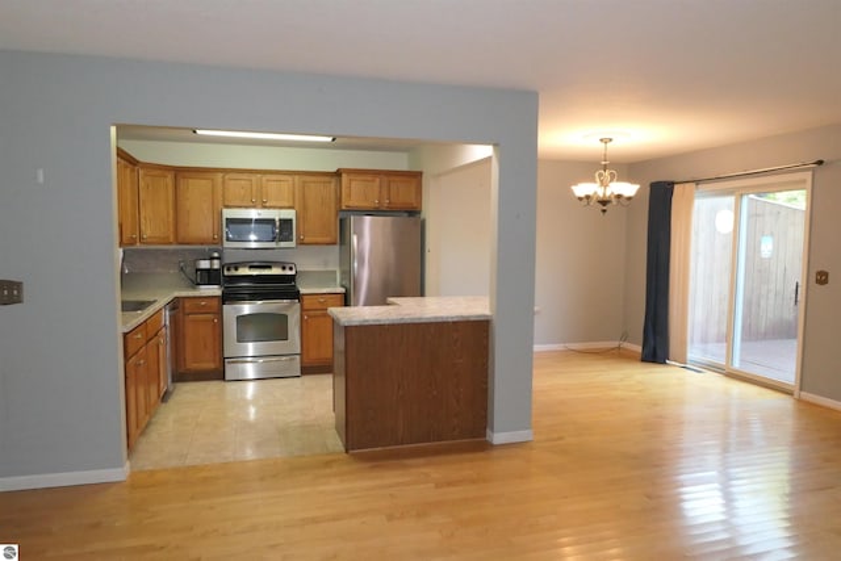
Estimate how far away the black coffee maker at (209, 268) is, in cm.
598.8
